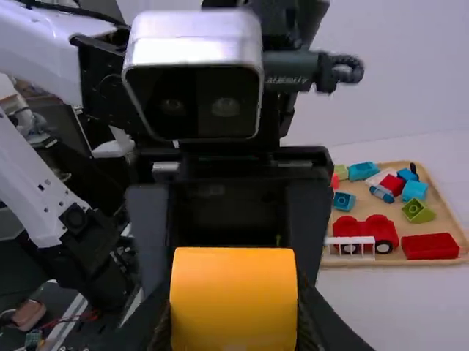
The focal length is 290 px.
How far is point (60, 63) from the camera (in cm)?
19.6
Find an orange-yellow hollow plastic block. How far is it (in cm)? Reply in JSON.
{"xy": [234, 300], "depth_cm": 7.2}
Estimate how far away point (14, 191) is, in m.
0.316
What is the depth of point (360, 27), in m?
0.598
